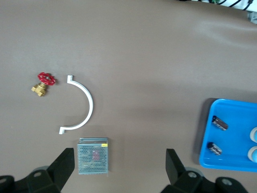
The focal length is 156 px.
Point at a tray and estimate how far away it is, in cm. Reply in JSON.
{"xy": [231, 136], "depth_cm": 59.8}
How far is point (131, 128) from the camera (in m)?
0.56
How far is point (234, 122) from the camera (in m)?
0.59
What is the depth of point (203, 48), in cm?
54.0
